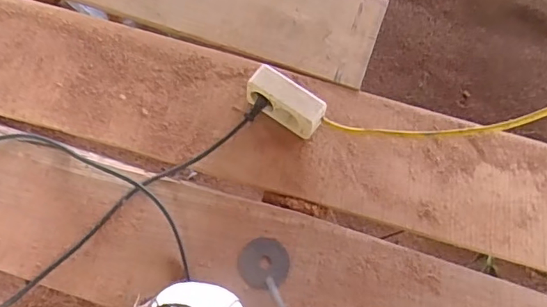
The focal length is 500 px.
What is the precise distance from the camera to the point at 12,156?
2.140 feet

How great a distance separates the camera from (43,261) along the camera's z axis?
0.602 meters

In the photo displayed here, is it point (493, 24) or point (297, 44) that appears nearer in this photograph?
point (297, 44)

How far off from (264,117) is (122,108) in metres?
0.201

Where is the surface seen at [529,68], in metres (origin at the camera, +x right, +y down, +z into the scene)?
(1.063, -0.353, 2.074)

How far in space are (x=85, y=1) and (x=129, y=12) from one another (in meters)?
0.077

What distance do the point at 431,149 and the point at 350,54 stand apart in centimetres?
19.5

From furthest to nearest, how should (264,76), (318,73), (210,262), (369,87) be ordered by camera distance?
(369,87)
(318,73)
(264,76)
(210,262)

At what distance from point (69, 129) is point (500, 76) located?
72.36 inches

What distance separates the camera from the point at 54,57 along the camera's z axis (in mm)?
738

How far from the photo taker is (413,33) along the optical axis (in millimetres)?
2126

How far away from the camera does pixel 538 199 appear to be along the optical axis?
2.351ft

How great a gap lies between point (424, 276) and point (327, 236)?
0.437 feet

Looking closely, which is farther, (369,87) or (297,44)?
(369,87)

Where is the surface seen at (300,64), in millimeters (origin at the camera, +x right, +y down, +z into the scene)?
(41, -138, 772)

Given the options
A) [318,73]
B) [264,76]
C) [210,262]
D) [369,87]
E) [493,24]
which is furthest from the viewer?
[493,24]

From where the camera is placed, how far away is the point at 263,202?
0.674 metres

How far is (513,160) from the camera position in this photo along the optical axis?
739 millimetres

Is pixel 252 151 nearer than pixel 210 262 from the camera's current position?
No

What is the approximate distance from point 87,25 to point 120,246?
35.8 centimetres

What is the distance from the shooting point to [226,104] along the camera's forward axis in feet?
2.369

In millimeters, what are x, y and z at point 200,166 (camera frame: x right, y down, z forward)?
(-99, 17, 675)

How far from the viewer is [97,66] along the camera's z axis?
2.413 feet
